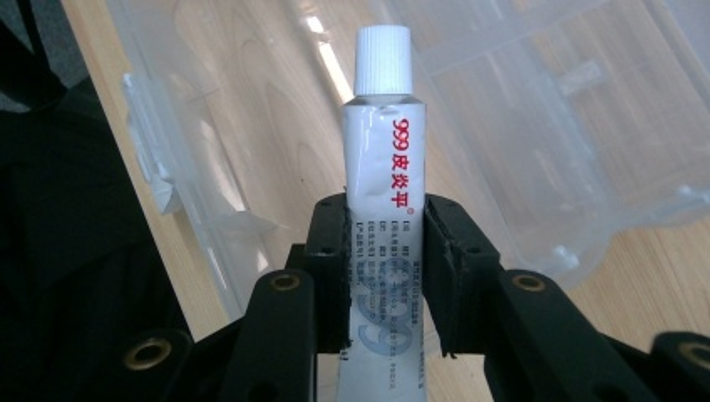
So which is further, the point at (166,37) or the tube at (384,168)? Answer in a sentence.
Between the point at (166,37) and the tube at (384,168), the object deeper in the scene is the point at (166,37).
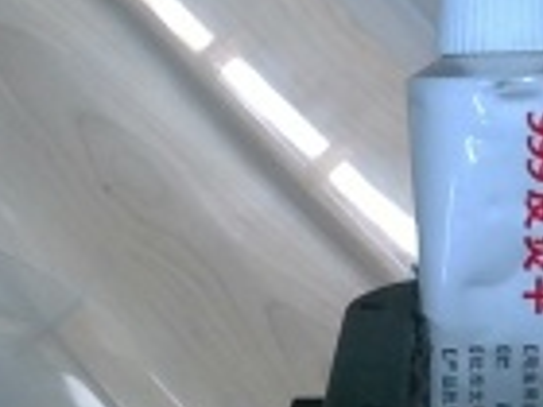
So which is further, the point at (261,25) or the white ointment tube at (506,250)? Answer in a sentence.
Between the point at (261,25) and the white ointment tube at (506,250), the object deeper in the scene is the point at (261,25).
